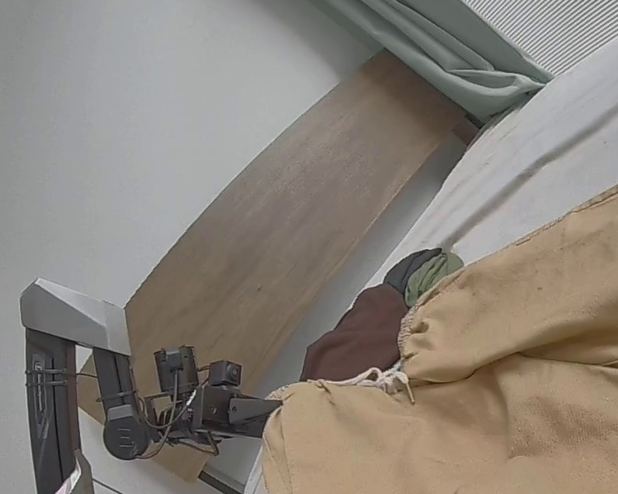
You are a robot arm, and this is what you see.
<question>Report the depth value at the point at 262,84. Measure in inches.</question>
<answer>52.9 in.</answer>
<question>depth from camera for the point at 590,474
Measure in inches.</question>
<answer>5.5 in.</answer>
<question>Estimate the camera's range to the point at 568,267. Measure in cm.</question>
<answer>29.3 cm.</answer>
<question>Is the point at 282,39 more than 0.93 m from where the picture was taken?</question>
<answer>Yes.</answer>
